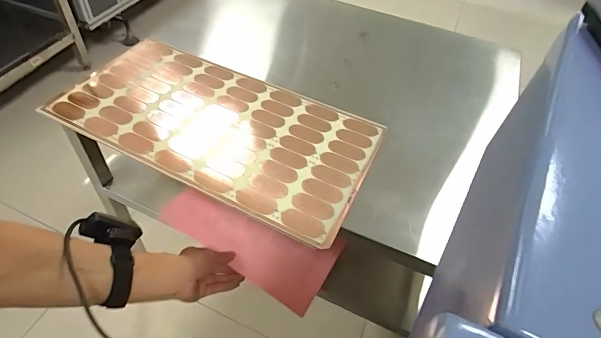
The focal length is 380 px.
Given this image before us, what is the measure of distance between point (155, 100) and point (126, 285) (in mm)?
311

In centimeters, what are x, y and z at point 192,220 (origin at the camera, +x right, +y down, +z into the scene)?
(-18.9, 9.1, 65.0)

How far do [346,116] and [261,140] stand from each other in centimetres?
15.3

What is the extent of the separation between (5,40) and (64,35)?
40.8cm

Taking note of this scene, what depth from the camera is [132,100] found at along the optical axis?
23.81 inches

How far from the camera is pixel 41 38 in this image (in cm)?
173.1

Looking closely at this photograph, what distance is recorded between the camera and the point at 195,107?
0.61 m

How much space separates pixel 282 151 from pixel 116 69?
0.34 m

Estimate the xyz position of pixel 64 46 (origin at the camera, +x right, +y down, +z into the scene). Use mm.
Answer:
(-1009, -526, 1564)

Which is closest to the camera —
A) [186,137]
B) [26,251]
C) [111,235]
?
[26,251]

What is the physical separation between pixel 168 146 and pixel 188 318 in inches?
27.30

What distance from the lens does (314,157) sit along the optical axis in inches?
22.09

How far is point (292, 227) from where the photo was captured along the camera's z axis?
476 mm

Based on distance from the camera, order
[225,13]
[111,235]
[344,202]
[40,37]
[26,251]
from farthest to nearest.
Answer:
[40,37]
[225,13]
[344,202]
[111,235]
[26,251]

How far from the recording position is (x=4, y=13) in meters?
1.67

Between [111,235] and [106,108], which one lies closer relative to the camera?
[111,235]

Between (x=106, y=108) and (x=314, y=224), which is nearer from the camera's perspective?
(x=314, y=224)

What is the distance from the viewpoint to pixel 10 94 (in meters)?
1.50

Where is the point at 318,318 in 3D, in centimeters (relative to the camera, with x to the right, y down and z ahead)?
(4.9, 40.4, 102.3)

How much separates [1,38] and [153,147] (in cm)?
174.9

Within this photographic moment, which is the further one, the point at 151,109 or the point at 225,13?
the point at 225,13

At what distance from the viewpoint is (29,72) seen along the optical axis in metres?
1.52

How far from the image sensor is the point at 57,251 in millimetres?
382
